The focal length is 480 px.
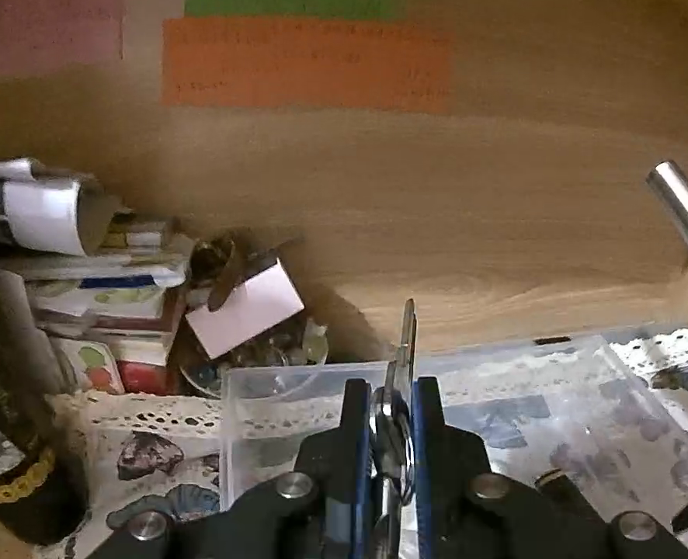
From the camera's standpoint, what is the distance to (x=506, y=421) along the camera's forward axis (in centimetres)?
33.1

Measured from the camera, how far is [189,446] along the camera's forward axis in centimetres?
28.0

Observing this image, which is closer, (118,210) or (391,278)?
(118,210)

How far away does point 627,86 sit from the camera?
332 mm

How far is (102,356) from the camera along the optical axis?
0.249m

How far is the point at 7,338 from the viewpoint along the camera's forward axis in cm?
20.0

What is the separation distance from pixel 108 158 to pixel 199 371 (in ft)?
0.536

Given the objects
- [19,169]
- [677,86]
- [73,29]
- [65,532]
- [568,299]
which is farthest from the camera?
[568,299]

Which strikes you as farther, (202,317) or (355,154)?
(355,154)

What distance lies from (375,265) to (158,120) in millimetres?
202

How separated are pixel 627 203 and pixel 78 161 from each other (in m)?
0.472

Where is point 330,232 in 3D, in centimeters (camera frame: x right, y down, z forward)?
(-1.1, -3.6, 36.5)

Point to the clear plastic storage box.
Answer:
[588, 418]

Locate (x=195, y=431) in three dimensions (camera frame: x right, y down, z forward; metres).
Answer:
(-0.096, 0.096, 0.284)

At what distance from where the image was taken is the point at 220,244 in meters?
0.326

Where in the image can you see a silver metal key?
(404, 362)

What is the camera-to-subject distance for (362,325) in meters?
0.410

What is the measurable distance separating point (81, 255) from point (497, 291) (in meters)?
0.339

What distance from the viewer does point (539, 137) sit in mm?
349
